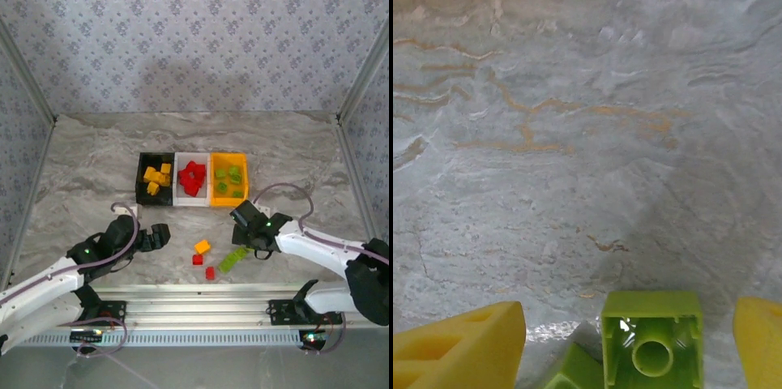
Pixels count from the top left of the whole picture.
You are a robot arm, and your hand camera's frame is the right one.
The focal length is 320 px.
the green brick @ <651, 340> offset from gripper (L/R):
Right by 0.7 centimeters.
distance camera to the green brick @ <651, 340>:
10.1 centimeters.
